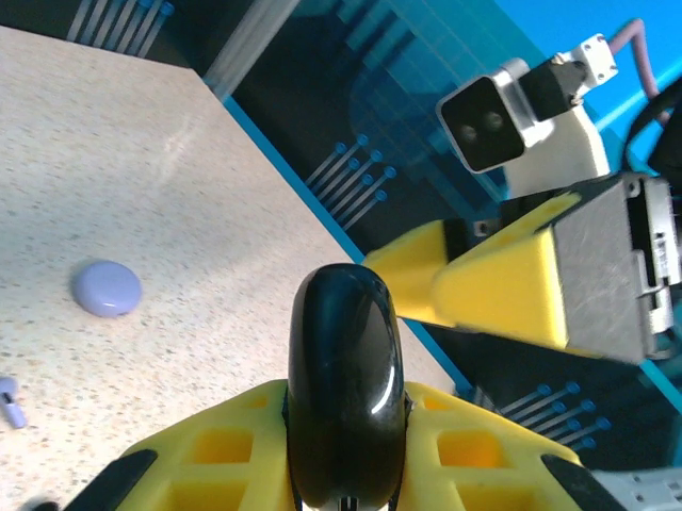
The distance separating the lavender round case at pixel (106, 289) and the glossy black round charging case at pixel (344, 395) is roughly 31.9 cm.
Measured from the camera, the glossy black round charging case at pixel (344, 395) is 6.4 cm away.
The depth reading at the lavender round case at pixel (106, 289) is 32.4 cm.
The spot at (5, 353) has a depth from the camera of 26.7 cm.
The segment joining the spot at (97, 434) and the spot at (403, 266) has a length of 23.4 cm.
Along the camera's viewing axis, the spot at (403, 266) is 21.0 cm out.
